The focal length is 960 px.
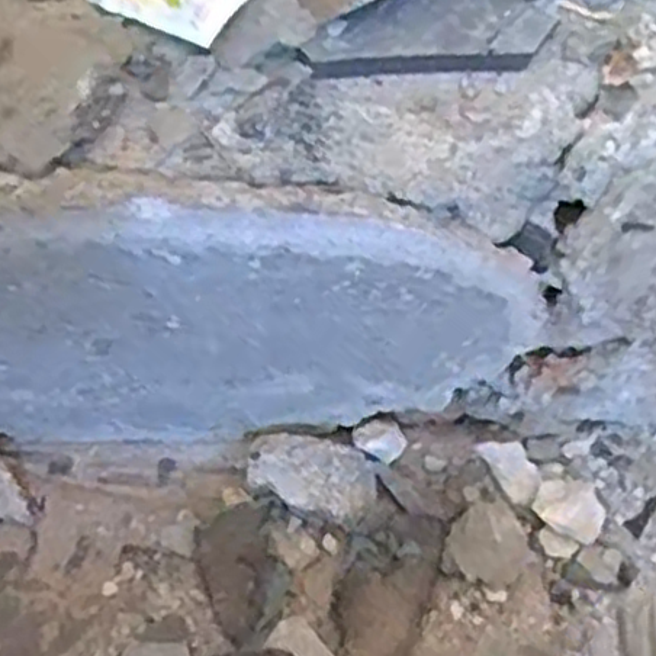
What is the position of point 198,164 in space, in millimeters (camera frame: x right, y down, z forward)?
(-42, -52, 309)

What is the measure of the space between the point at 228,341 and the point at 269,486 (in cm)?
7.1

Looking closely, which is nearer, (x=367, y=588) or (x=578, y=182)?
(x=578, y=182)

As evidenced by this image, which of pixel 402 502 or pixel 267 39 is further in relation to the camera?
pixel 402 502

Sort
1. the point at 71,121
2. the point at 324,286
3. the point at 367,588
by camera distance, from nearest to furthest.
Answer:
1. the point at 71,121
2. the point at 324,286
3. the point at 367,588

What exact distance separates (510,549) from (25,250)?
0.758ft

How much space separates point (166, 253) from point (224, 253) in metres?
0.020

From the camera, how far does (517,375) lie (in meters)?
0.421

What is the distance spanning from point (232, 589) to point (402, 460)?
97 mm

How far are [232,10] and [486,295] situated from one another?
0.130 metres

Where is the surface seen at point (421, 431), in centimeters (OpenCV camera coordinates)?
(4.4, 4.9, 45.2)

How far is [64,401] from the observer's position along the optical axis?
0.407 metres

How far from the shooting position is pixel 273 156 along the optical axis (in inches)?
12.42

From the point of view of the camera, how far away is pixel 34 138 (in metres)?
0.305

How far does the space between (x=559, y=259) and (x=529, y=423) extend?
0.389ft

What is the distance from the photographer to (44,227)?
0.309 m

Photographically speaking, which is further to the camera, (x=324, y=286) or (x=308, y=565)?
(x=308, y=565)

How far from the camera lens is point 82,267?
0.326 metres

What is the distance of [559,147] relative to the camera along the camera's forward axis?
32.6cm

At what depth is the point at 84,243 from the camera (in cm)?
31.4

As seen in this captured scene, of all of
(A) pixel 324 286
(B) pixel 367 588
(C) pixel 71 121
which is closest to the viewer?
(C) pixel 71 121

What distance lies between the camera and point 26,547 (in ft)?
1.362

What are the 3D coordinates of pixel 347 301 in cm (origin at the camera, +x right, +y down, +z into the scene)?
(0.7, -1.0, 35.0)
